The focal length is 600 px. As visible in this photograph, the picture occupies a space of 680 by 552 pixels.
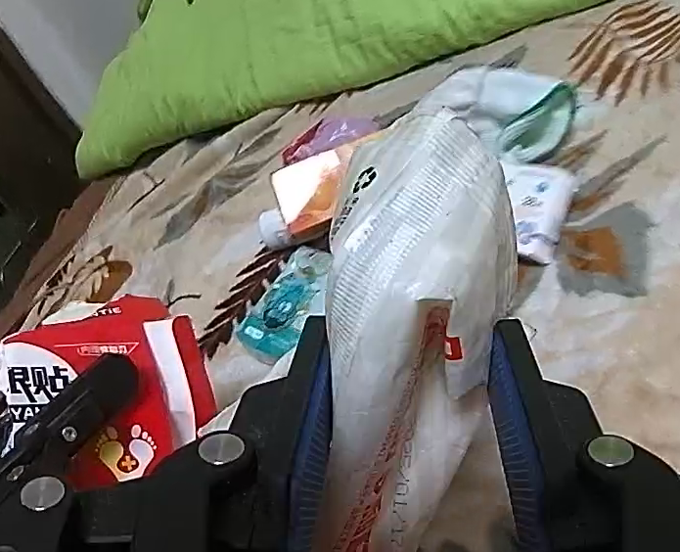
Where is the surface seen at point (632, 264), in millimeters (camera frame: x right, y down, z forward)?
(135, -2, 255)

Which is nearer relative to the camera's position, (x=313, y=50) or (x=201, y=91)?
(x=313, y=50)

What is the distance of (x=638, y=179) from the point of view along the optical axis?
0.944 ft

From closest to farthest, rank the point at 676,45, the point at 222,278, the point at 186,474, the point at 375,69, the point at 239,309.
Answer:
the point at 186,474
the point at 676,45
the point at 239,309
the point at 222,278
the point at 375,69

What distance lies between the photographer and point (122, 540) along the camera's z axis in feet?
0.239

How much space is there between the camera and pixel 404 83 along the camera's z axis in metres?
0.548

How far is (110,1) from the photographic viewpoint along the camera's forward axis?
43.40 inches

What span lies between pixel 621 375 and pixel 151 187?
2.064 ft

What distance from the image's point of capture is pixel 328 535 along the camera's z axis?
11.9cm

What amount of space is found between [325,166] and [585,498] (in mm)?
338

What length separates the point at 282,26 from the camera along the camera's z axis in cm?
61.3

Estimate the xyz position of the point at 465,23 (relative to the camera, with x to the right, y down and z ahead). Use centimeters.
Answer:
(11.2, -22.9, 50.4)

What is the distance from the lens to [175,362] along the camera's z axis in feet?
0.740

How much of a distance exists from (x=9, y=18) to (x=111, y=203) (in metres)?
0.715

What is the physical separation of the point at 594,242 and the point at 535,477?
0.748 ft

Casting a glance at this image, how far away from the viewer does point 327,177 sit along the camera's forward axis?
0.389 m

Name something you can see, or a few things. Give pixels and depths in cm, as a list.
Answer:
- crumpled white plastic bag (419, 247): 11.6 cm

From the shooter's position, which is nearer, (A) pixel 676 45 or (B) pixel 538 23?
(A) pixel 676 45
